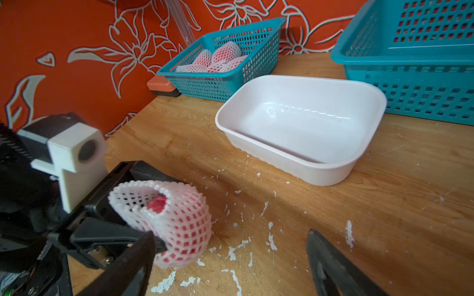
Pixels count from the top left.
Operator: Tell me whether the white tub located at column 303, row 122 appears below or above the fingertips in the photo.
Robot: above
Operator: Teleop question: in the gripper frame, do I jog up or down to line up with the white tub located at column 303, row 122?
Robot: down
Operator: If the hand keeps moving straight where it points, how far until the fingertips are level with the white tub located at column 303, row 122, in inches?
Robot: 9.9 inches
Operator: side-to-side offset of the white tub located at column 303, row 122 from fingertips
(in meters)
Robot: right by 0.140 meters
